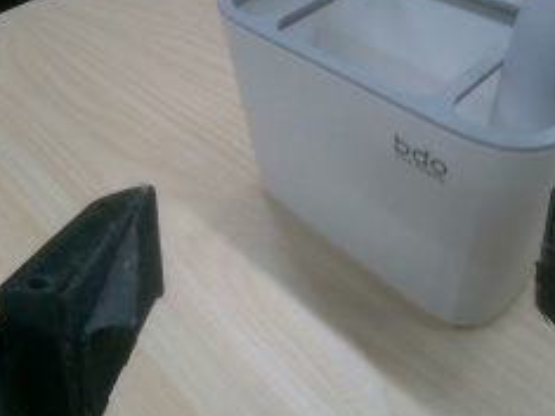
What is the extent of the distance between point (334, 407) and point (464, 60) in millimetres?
155

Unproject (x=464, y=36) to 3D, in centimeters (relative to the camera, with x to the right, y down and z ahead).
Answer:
(7.9, -7.2, 20.9)

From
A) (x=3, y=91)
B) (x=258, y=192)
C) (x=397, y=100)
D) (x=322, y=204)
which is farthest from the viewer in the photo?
(x=3, y=91)

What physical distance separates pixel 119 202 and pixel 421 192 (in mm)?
112

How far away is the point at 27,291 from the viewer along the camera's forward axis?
0.212 ft

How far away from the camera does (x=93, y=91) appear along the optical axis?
37.3 cm

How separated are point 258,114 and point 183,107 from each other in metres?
0.132

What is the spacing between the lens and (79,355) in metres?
0.069

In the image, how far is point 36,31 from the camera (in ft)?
1.442

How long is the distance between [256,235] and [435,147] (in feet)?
0.439

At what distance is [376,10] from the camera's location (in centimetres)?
23.2

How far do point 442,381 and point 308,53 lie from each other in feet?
0.461

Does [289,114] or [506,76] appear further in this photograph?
[289,114]

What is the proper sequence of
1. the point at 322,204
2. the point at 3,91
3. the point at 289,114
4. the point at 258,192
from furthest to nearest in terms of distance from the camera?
1. the point at 3,91
2. the point at 258,192
3. the point at 322,204
4. the point at 289,114

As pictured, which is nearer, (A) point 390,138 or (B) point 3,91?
(A) point 390,138

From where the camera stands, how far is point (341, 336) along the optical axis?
22.7 centimetres

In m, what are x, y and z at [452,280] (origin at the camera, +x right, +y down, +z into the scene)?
(0.067, 0.027, 0.195)

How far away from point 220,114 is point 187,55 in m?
0.083

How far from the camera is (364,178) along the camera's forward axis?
193 millimetres

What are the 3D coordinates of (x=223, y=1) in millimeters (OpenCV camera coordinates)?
(-22, -84, 205)

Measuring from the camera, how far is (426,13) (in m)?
0.216

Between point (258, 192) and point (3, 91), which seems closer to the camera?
point (258, 192)

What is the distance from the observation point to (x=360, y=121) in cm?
17.3
